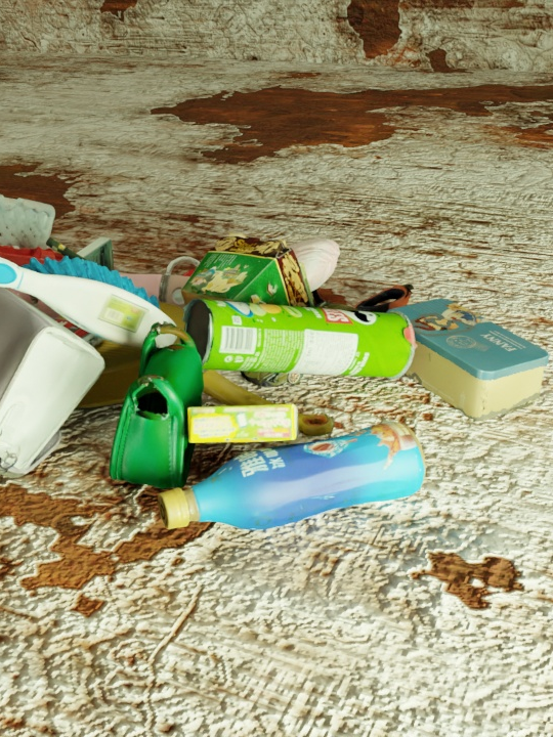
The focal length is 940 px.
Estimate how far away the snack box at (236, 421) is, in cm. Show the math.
Edge pixels: (187, 425), (297, 422)
Physical span across the view ≈ 9.7 cm
Apparent span = √((297 − 187)² + (425 − 422)²) = 110 px
Distance from the camera = focal length × physical span / apparent span = 940 × 9.7 / 110 = 82.9 cm
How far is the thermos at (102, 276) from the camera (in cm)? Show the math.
Edge pixels: (29, 260), (158, 296)
Physical span across the view ≈ 16.0 cm
Apparent span = √((158 − 29)² + (296 − 260)²) = 134 px
Distance from the camera = focal length × physical span / apparent span = 940 × 16.0 / 134 = 112.2 cm
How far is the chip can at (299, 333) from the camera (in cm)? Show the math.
Edge pixels: (184, 329), (416, 342)
Physical span across the view ≈ 23.0 cm
Apparent span = √((416 − 184)² + (342 − 329)²) = 232 px
Distance from the camera = focal length × physical span / apparent span = 940 × 23.0 / 232 = 93.2 cm
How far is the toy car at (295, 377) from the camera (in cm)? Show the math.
Edge pixels: (246, 379), (350, 309)
Physical span across the view ≈ 13.6 cm
Apparent span = √((350 − 246)² + (379 − 309)²) = 125 px
Distance from the camera = focal length × physical span / apparent span = 940 × 13.6 / 125 = 102.3 cm
